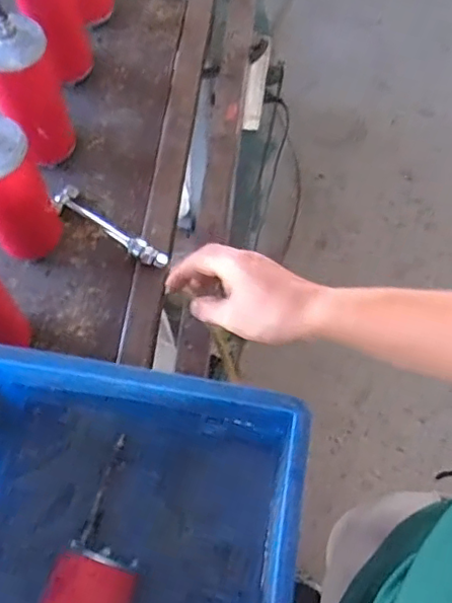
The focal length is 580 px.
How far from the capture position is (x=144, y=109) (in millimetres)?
815

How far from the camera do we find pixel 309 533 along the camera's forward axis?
4.152 feet

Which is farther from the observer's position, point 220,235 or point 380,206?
point 380,206

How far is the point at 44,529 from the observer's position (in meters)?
0.499

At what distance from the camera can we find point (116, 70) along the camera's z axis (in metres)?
0.846

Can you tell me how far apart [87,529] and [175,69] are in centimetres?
64.9

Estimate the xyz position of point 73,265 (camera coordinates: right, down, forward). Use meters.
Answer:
(-0.186, -0.044, 0.711)

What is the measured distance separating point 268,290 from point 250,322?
0.105ft

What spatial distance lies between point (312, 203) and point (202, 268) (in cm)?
112.3

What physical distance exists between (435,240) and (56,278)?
1.220 metres

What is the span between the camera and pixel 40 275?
2.287ft

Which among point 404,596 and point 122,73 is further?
point 122,73

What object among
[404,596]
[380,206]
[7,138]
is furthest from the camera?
[380,206]

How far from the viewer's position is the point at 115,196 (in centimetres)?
75.2

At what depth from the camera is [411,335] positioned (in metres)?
0.466

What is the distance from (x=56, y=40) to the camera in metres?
0.770

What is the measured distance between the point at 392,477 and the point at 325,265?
0.581m

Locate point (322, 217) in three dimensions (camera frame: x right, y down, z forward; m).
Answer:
(0.259, -0.225, 1.595)

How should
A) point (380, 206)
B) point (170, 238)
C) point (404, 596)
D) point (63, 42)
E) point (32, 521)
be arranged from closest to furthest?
point (404, 596) < point (32, 521) < point (170, 238) < point (63, 42) < point (380, 206)

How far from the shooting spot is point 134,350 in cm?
64.7

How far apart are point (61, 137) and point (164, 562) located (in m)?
0.531

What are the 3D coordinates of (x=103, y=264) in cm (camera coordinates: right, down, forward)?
(-14.7, -4.5, 70.2)

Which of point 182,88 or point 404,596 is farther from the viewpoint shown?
point 182,88
